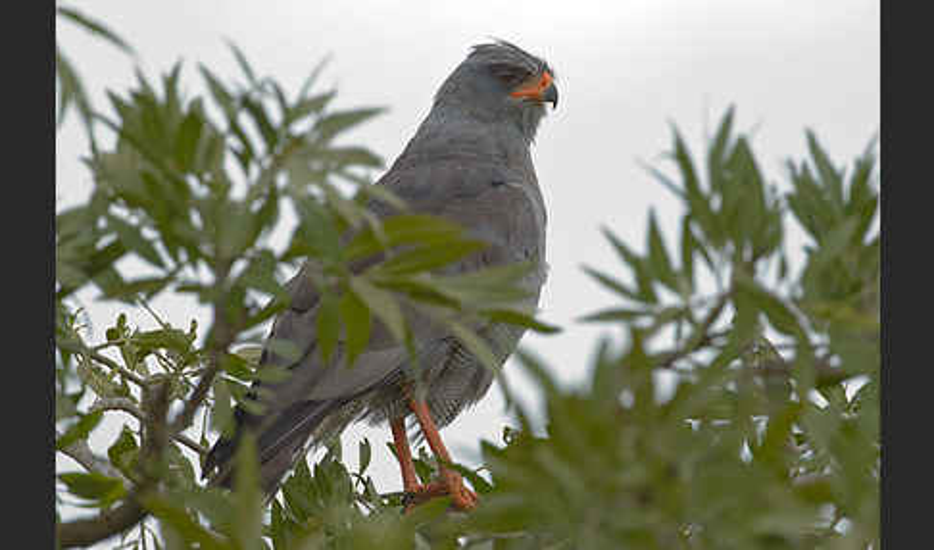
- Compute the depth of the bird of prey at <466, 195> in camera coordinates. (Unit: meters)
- 1.320 meters.
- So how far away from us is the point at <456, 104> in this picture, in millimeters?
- 1543 millimeters.
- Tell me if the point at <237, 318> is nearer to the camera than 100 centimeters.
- Yes.
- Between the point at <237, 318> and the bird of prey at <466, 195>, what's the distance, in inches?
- 25.1 inches.
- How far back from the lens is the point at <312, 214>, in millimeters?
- 675 millimeters.
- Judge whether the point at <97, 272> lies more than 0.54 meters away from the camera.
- Yes.
